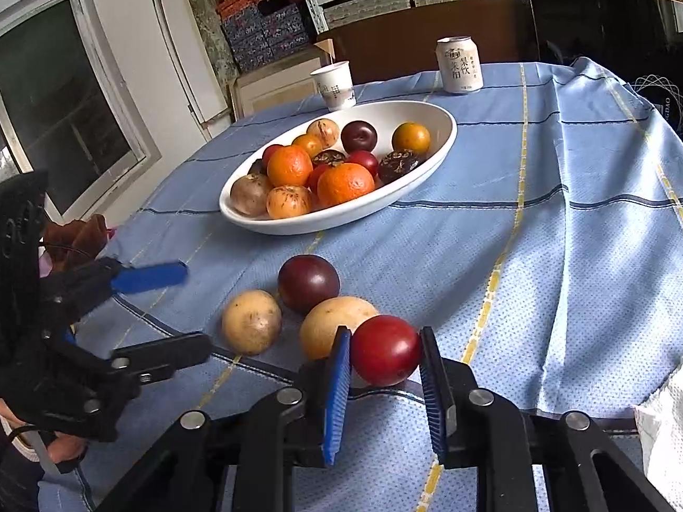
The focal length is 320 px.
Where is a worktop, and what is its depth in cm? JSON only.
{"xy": [566, 264], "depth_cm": 17.2}
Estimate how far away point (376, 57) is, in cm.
120.2
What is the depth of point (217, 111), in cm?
147.1
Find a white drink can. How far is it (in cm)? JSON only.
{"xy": [459, 65], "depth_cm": 41.8}
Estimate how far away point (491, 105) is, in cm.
39.5
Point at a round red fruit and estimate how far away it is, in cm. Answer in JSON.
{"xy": [387, 349], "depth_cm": 11.0}
